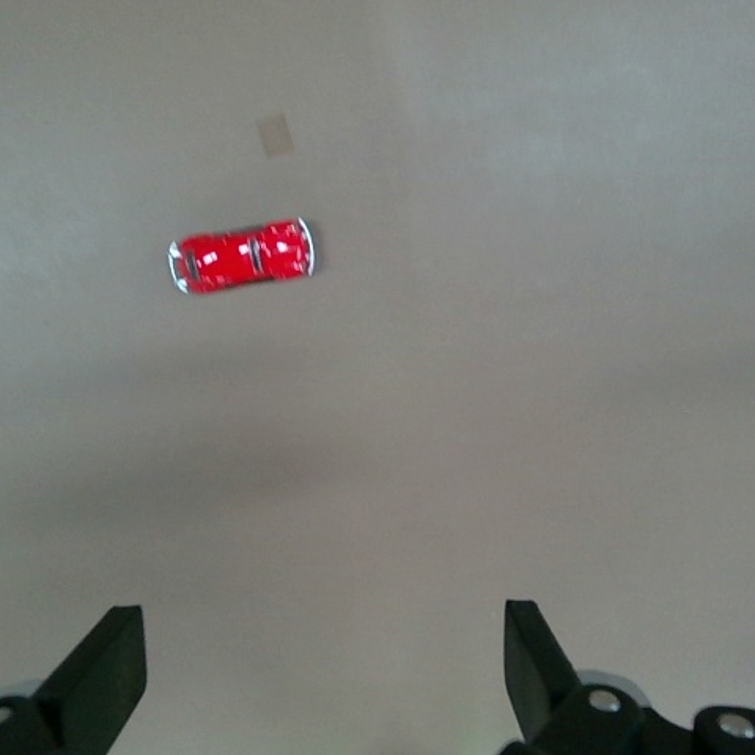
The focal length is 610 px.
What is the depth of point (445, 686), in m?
0.610
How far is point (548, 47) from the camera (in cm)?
45.9
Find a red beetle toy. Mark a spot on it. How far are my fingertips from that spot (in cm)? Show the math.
Where the fingertips would meet: at (328, 614), depth ~ 16.4 cm
Red beetle toy: at (243, 257), depth ~ 48.4 cm
Forward = object depth - fingertip depth = 48.4 - 16.4 = 32.0 cm
Right of the fingertips ~ -8.8 cm
Down from the fingertips ~ -16.3 cm
Distance = sqrt(forward**2 + right**2 + down**2) = sqrt(32.0**2 + (-8.8)**2 + (-16.3)**2) = 37.0 cm
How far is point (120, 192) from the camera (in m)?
0.494
